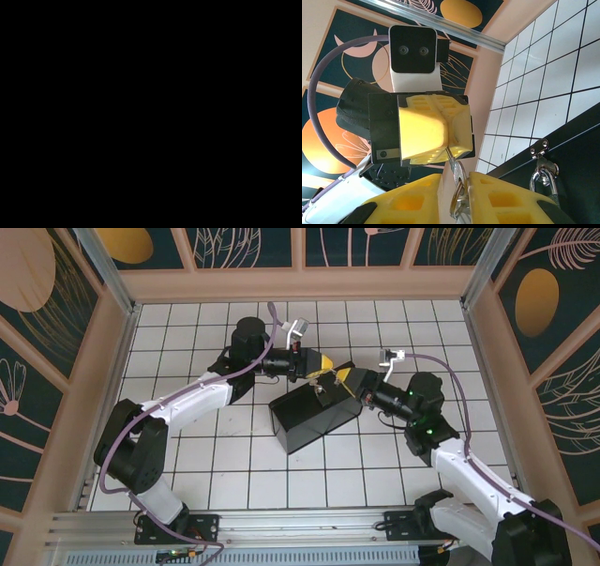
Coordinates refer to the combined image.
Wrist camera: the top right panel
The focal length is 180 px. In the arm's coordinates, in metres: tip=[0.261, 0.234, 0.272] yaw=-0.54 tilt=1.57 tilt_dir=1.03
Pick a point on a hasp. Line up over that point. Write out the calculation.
Hasp: pixel (539, 147)
Going straight down, the gripper lands at: (592, 220)
Error right in the image: about 0.003 m
Error up in the image: about 0.060 m
Image right, in the arm's axes = (cos(yaw), sin(yaw)) = (cos(-0.54), sin(-0.54)) = (0.858, -0.514)
Image up, in the arm's axes = (-sin(yaw), cos(yaw)) = (0.514, 0.858)
Move = error right * image right + error up * image up = 0.003 * (0.858, -0.514) + 0.060 * (0.514, 0.858) = (0.033, 0.050) m
New position = tip + move = (0.261, 0.234) + (0.033, 0.050) = (0.294, 0.284) m
Length of the move = sqrt(0.033^2 + 0.050^2) = 0.060 m
Lined up already (within 0.02 m)? 0.060 >= 0.02, so no
